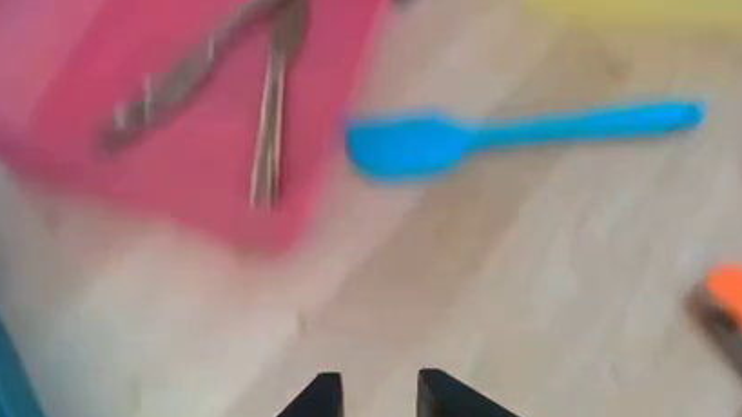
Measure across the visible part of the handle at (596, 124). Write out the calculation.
Actual span ≈ 13.4 cm
Opposite edges: (477, 136), (704, 114)
Span in the image = √((704 − 477)² + (136 − 114)²) = 228 px
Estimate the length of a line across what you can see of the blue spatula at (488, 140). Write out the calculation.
Actual span ≈ 20.4 cm
Opposite edges: (351, 154), (703, 119)
Span in the image = √((703 − 351)² + (154 − 119)²) = 354 px
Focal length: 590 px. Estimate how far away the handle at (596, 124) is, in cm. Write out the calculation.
Distance = focal length × actual span ÷ span in the image = 590 × 13.4 ÷ 228 = 34.7 cm
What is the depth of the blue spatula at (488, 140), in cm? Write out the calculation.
Distance = focal length × actual span ÷ span in the image = 590 × 20.4 ÷ 354 = 34.0 cm
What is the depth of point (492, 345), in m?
0.28
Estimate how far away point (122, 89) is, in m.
0.33
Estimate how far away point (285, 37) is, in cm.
34.7
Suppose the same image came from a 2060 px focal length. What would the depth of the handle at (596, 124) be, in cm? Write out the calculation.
Distance = focal length × actual span ÷ span in the image = 2060 × 13.4 ÷ 228 = 121.1 cm
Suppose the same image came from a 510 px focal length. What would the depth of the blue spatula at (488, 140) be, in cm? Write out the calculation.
Distance = focal length × actual span ÷ span in the image = 510 × 20.4 ÷ 354 = 29.4 cm
